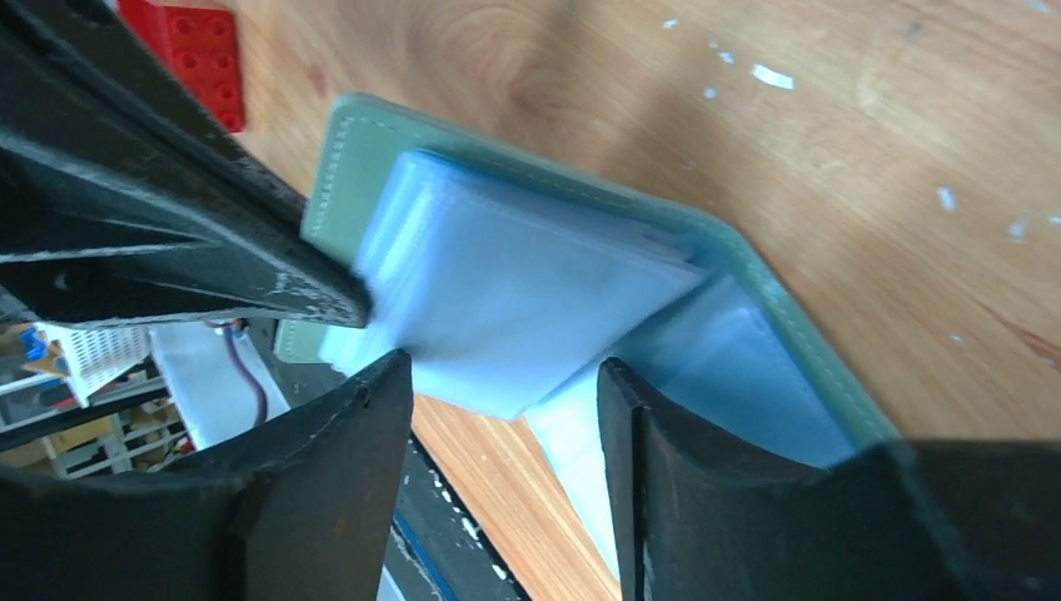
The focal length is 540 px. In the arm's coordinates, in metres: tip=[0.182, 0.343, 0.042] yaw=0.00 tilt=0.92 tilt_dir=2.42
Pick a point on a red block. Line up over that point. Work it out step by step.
Red block: at (189, 34)
Going straight down, the gripper lands at: (503, 362)
Error right in the picture ≈ -0.228 m
Error up in the picture ≈ 0.108 m
Picture right, in the arm's axes = (cos(yaw), sin(yaw)) = (cos(0.00), sin(0.00)) = (1.000, 0.000)
Picture up, in the arm's axes = (-sin(yaw), cos(yaw)) = (0.000, 1.000)
Move = error right × picture right + error up × picture up = -0.228 × (1.000, 0.000) + 0.108 × (0.000, 1.000) = (-0.228, 0.108) m
New position = tip + move = (0.182, 0.343) + (-0.228, 0.108) = (-0.046, 0.451) m
Distance to move = √((-0.228)² + 0.108²) = 0.252 m
Lined up already (within 0.02 m)? 0.252 ≥ 0.02, so no
